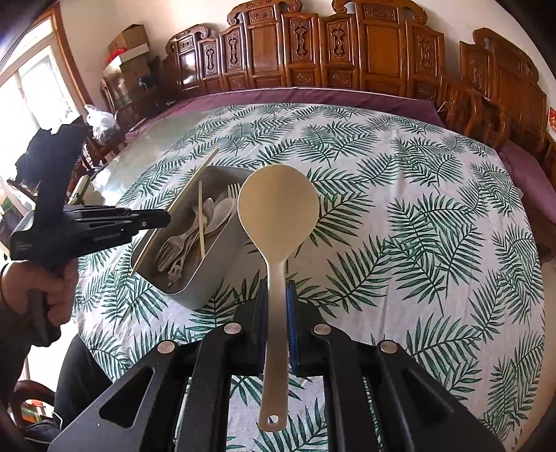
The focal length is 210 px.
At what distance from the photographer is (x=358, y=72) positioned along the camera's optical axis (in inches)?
33.48

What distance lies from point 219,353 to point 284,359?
37 mm

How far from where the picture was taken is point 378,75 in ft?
2.650

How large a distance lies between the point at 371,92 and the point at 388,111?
0.892ft

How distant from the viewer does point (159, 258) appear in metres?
0.283

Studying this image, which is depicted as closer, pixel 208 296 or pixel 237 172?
pixel 208 296

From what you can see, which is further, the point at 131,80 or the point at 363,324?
the point at 131,80

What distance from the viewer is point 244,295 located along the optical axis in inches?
9.82

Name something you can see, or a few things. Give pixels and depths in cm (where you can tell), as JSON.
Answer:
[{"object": "tray", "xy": [205, 289], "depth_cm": 23.7}, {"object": "purple cover", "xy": [313, 95], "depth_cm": 88.9}, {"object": "large cream rice spoon", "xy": [278, 208], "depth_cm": 13.8}, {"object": "plastic bag", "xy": [100, 119]}]

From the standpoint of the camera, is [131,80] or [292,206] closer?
[292,206]

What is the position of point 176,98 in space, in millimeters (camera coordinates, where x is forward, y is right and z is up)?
(1465, -893, 1204)

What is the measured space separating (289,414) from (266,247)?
0.177 metres

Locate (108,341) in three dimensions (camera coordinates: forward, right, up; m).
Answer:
(0.227, -0.265, -0.169)

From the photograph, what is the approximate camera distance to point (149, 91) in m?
1.226

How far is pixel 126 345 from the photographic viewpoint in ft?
0.731

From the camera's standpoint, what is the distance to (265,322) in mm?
88

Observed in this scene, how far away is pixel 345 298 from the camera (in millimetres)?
226

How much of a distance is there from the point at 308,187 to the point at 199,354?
120 mm
